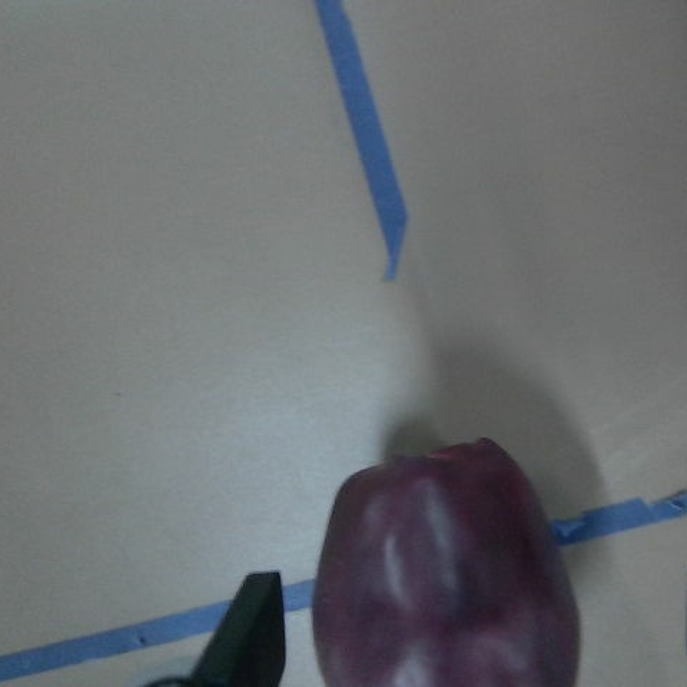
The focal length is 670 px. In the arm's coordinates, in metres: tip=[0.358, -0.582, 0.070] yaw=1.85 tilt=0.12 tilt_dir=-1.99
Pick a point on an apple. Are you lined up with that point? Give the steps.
Apple: at (444, 571)
Where the gripper would land: (482, 565)
Gap right in the image ~ -0.010 m
Gap up in the image ~ -0.001 m
Image right, in the arm's axes = (cos(yaw), sin(yaw)) = (cos(1.85), sin(1.85)) = (-0.276, 0.961)
Image up, in the arm's axes = (-sin(yaw), cos(yaw)) = (-0.961, -0.276)
Move = gap right * image right + gap up * image up = -0.010 * (-0.276, 0.961) + (-0.001) * (-0.961, -0.276) = (0.004, -0.009) m
Goal = tip + move = (0.358, -0.582) + (0.004, -0.009) = (0.362, -0.591) m
Distance to move = sqrt(0.004**2 + (-0.009)**2) = 0.010 m
Lined up (within 0.02 m)? 0.010 < 0.02, so yes
